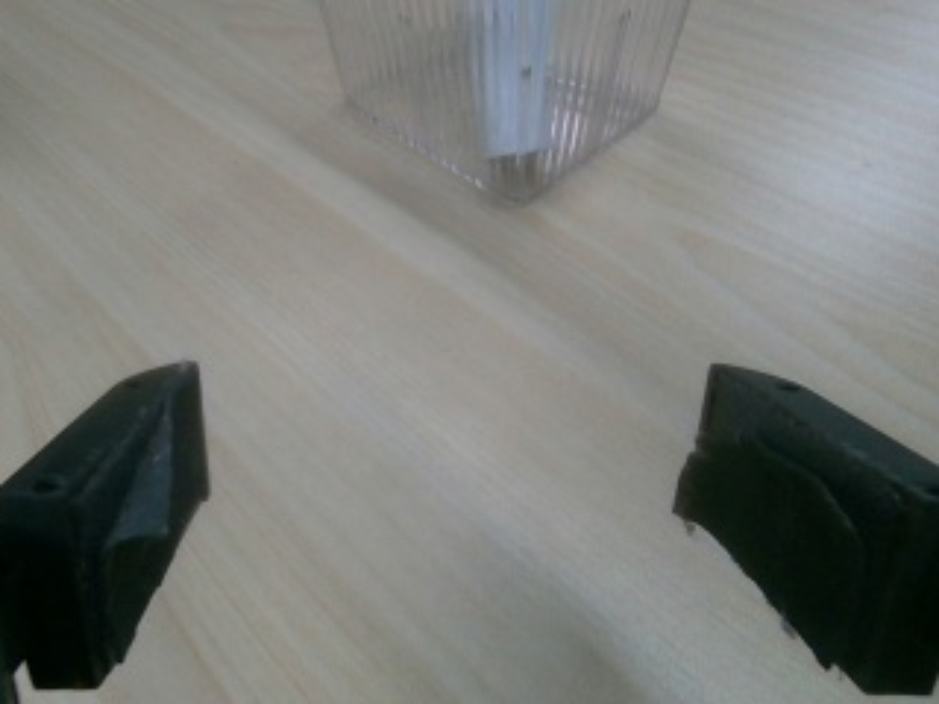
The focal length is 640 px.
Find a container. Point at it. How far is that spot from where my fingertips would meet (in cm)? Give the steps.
Where the fingertips would meet: at (439, 400), depth ~ 11.2 cm
Container: at (509, 83), depth ~ 18.0 cm
Ahead = object depth - fingertip depth = 18.0 - 11.2 = 6.8 cm
Right of the fingertips ~ 2.5 cm
Down from the fingertips ~ -8.5 cm
Straight-line distance = sqrt(ahead**2 + right**2 + down**2) = sqrt(6.8**2 + 2.5**2 + (-8.5)**2) = 11.2 cm
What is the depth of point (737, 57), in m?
0.25
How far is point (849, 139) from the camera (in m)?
0.22
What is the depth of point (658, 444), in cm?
16.4
